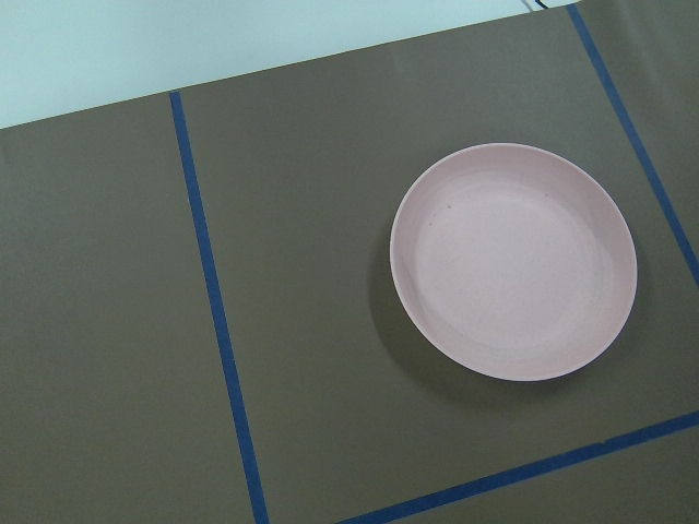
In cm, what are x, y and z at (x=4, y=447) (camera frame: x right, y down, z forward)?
(-26.5, 14.1, 38.8)

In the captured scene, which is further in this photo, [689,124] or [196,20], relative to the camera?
[196,20]

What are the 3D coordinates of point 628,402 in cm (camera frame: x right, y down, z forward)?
(22.4, 11.1, 40.7)

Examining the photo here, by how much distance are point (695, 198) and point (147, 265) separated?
48.7 cm

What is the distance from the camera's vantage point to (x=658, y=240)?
44.4cm

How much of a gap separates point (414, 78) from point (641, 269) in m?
0.267

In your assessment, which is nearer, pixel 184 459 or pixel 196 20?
pixel 184 459

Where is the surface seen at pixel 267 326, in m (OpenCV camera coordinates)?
(-0.068, 0.052, 0.417)

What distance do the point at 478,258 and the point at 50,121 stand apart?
40.5 cm

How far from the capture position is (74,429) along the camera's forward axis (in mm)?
393

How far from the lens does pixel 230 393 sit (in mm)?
402

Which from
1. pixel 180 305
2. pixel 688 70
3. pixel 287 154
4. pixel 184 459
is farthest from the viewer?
pixel 688 70

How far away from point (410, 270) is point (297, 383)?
5.14 inches

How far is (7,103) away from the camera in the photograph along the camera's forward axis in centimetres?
48.6

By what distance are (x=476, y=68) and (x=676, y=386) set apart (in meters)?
0.331

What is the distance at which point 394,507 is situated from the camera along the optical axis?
1.256 feet

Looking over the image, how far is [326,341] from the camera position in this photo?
41.5cm

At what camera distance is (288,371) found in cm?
40.8

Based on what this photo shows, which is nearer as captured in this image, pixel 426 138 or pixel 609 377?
pixel 609 377

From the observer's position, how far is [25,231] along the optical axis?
1.423 feet

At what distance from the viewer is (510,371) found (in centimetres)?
39.7

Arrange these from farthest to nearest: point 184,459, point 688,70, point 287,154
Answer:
point 688,70, point 287,154, point 184,459

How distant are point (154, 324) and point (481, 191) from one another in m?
0.300
